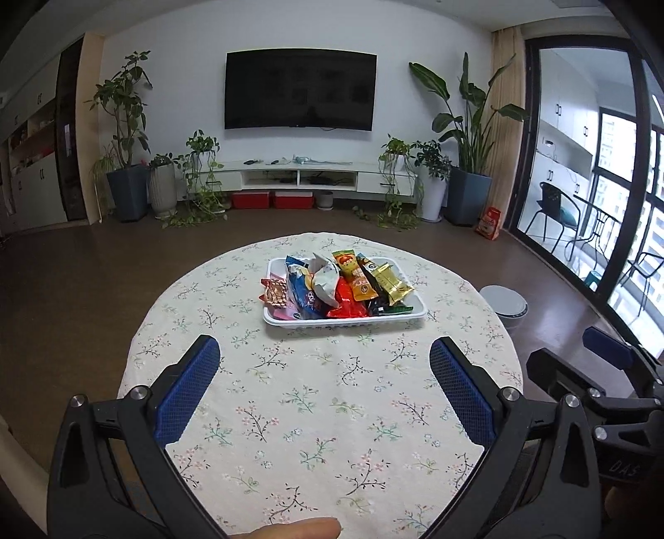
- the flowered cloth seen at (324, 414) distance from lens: 0.27m
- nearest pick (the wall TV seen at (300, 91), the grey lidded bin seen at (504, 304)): The grey lidded bin
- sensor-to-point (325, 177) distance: 2.21m
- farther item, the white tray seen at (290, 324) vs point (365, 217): Point (365, 217)
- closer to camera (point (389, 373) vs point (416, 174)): Point (389, 373)
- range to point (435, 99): 1.89m
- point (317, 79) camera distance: 1.78m
